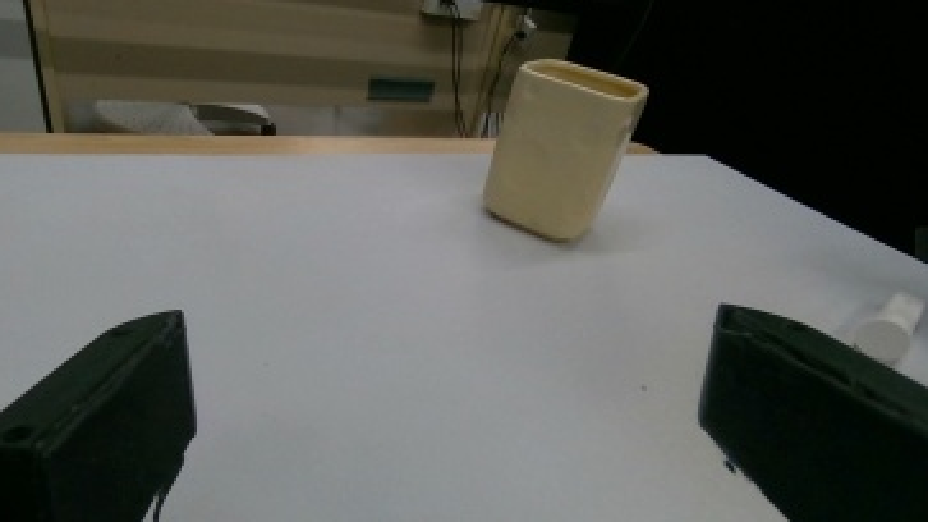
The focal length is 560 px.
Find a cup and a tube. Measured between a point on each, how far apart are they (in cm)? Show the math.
Cup: pixel (563, 144), depth ~ 37.3 cm
Tube: pixel (893, 326), depth ~ 35.4 cm
Offset across the image ~ 24.0 cm
Depth offset = 37.3 - 35.4 = 1.9 cm
Straight-line distance = sqrt(offset across the image**2 + depth offset**2) = sqrt(24.0**2 + 1.9**2) = 24.1 cm
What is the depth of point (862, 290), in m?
0.439
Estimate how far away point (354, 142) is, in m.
0.540
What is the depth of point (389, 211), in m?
0.411
